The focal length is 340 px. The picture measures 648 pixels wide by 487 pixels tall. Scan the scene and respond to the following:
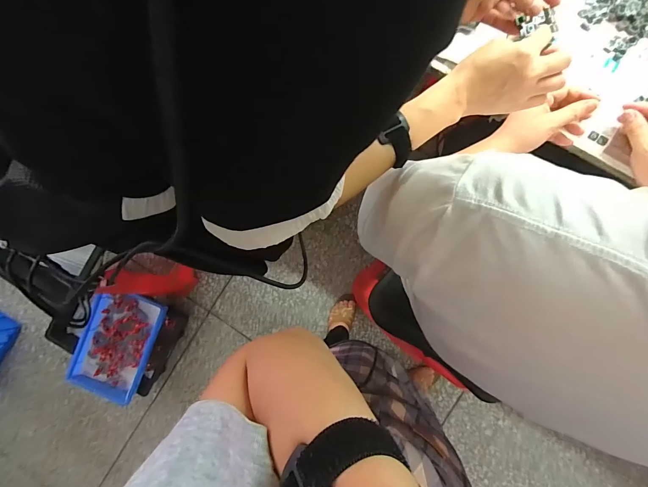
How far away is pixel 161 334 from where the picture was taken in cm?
124.4

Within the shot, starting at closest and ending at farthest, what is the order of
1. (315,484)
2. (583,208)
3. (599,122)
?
(315,484) → (583,208) → (599,122)

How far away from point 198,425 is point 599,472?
4.897ft

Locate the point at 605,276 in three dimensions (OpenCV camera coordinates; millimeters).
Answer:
(175, 20, 208)

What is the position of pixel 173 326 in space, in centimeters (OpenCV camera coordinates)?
(-56.2, 31.1, 125.2)

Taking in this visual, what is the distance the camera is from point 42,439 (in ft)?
4.12

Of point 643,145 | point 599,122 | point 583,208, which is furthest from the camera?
point 599,122

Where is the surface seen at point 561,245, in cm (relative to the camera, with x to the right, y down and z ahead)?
(15.7, 0.2, 22.1)

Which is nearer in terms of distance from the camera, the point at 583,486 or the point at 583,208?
the point at 583,208

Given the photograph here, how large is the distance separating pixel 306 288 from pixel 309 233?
203mm

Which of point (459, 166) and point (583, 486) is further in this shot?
point (583, 486)

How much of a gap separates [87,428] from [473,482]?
1.43 m

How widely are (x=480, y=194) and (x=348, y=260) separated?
3.153 feet

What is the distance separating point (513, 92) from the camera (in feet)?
1.16

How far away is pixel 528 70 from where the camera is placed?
1.102 ft

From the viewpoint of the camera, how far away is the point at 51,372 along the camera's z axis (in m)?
1.26

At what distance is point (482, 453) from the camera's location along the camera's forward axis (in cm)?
114.1

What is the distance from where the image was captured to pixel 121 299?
3.785 ft

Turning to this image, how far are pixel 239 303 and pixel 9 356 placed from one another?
910 mm

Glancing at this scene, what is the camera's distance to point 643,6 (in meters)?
0.49

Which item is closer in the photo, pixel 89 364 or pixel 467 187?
pixel 467 187

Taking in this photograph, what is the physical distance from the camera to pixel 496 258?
0.811 ft

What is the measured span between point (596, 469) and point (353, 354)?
3.688ft
